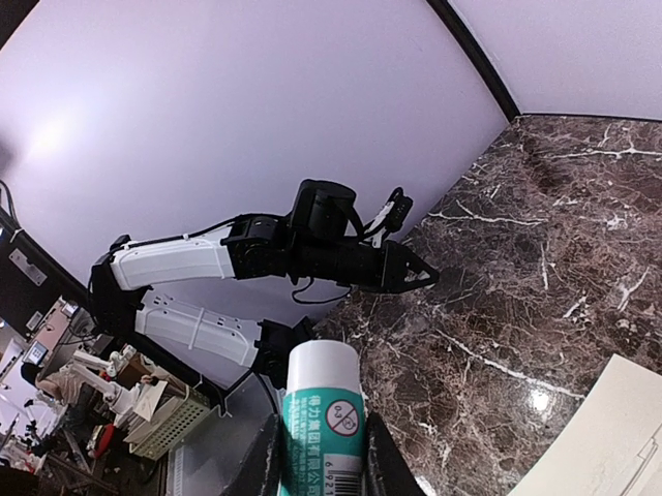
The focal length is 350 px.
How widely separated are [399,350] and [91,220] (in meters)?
0.631

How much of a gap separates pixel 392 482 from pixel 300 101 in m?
0.683

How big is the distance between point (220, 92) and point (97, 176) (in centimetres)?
29.3

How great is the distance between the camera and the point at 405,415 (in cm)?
43.2

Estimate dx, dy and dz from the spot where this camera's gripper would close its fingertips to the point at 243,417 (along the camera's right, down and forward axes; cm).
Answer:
(-16.4, 30.4, 58.3)

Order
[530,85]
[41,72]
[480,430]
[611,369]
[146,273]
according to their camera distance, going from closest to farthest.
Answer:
[611,369], [480,430], [146,273], [41,72], [530,85]

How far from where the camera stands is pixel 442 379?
1.423 feet

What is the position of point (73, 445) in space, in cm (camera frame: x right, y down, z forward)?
(-236.8, 188.6, 245.1)

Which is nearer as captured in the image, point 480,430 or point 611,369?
point 611,369

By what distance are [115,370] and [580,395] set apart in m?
1.317

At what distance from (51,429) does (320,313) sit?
3368 millimetres

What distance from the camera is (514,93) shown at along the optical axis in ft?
2.365

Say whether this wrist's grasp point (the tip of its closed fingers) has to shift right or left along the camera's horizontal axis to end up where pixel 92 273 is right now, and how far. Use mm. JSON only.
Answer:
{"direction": "left", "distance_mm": 318}

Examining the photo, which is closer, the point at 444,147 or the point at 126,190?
the point at 126,190

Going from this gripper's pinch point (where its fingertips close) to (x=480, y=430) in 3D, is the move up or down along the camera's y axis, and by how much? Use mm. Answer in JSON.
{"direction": "down", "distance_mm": 156}

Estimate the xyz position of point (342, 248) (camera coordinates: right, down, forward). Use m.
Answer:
(0.028, 0.000, 0.457)

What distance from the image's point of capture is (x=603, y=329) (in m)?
0.306

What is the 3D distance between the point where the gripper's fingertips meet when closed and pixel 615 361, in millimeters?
362

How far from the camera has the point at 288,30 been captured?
23.76 inches

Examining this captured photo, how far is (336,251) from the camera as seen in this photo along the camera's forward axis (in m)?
0.454

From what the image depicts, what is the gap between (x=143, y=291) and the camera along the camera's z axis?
0.492 meters

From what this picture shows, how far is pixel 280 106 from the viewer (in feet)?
2.123

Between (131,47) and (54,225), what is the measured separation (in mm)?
392

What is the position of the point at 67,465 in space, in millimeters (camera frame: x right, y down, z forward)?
(-2187, 1869, 2109)

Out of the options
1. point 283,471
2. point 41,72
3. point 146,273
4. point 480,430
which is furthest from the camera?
point 41,72

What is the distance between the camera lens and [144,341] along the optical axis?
702 millimetres
